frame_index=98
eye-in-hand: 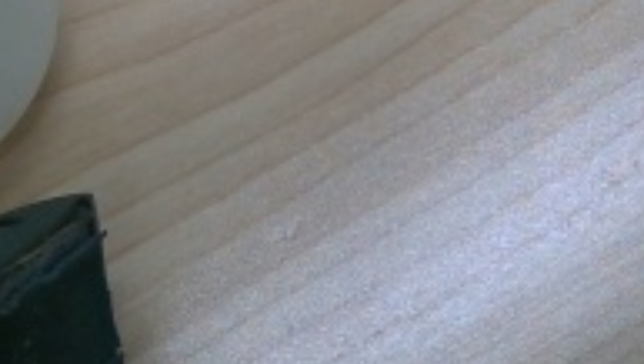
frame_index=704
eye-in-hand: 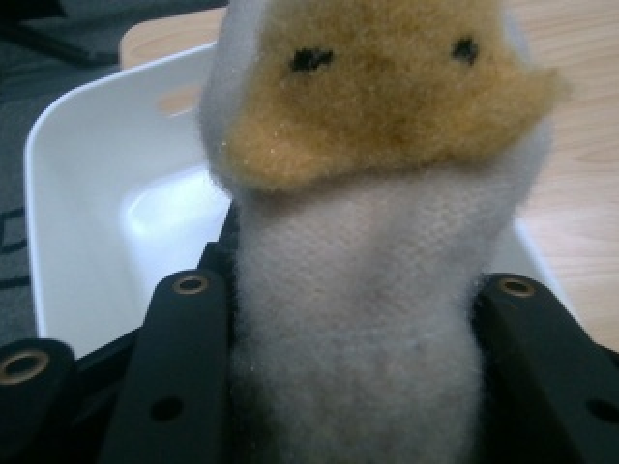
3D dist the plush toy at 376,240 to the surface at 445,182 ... 15 mm.
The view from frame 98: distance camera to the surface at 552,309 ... 100 mm.
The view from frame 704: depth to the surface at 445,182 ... 69 mm.
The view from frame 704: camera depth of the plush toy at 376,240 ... 68 mm.
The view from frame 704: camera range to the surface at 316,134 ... 67 mm.
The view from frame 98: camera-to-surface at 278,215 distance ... 110 mm.
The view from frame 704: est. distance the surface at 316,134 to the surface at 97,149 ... 240 mm.
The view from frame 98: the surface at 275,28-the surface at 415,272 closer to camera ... The surface at 415,272.
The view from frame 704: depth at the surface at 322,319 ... 68 mm.
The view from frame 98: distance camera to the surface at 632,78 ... 116 mm.
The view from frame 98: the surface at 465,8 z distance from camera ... 124 mm.
